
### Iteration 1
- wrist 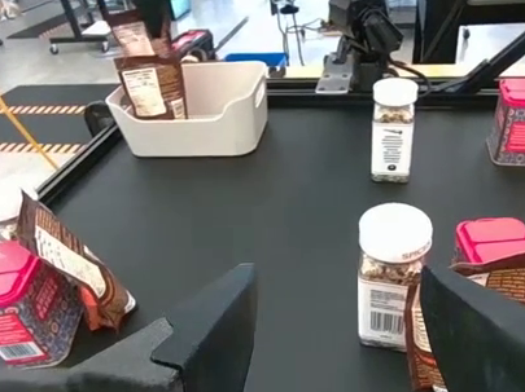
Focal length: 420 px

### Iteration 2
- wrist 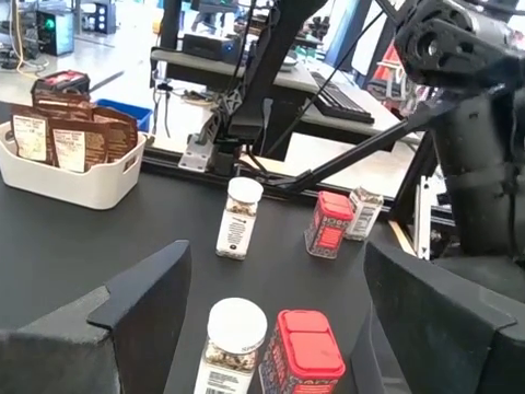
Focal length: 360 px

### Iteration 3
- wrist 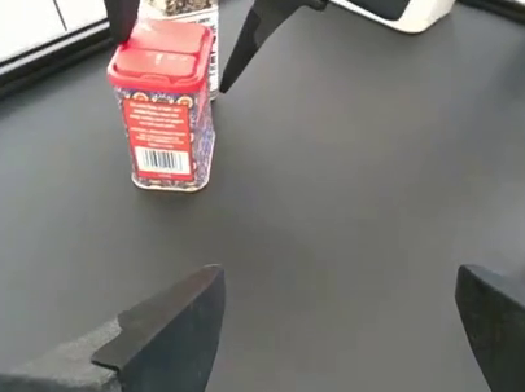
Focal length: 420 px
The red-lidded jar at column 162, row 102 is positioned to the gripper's left.
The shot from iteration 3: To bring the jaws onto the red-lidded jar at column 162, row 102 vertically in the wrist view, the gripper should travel 37 mm up.
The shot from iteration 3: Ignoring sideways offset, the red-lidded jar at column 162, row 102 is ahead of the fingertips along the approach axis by 127 mm.
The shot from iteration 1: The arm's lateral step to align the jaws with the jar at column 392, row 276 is 48 mm right.
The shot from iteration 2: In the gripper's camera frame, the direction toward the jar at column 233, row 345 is down.
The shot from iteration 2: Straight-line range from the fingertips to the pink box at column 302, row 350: 211 mm.
